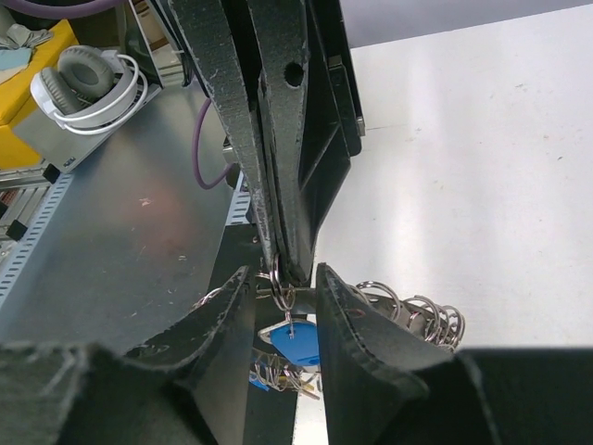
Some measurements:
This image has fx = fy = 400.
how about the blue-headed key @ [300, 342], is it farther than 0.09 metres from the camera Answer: yep
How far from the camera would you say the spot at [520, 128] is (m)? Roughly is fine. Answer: 0.49 metres or so.
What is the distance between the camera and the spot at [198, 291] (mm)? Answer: About 479 millimetres from the camera.
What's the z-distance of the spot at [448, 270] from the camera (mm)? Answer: It's about 407 millimetres away.
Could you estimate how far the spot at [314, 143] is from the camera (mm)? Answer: 181 millimetres.
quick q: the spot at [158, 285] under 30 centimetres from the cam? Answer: nope
